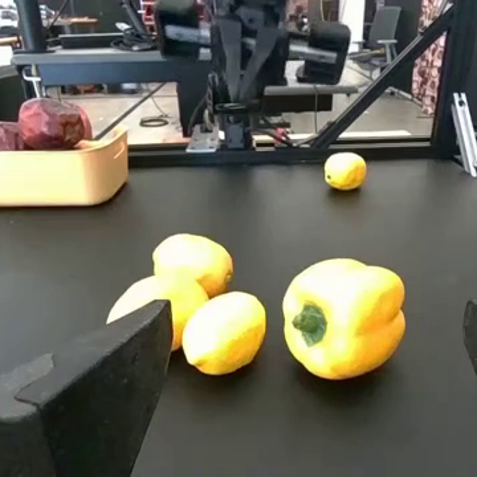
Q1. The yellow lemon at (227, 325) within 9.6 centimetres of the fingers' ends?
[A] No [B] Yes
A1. A

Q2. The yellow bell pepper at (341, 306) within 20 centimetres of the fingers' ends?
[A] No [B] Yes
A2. B

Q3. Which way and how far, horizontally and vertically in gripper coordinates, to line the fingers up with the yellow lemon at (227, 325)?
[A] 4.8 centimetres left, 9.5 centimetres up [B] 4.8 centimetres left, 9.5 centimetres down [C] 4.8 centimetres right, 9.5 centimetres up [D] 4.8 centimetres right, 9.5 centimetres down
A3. B

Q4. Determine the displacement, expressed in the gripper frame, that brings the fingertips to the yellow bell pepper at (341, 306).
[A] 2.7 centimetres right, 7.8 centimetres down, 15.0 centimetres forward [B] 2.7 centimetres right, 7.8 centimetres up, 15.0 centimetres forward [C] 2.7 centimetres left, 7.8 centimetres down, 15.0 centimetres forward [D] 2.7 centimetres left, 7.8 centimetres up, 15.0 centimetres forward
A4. A

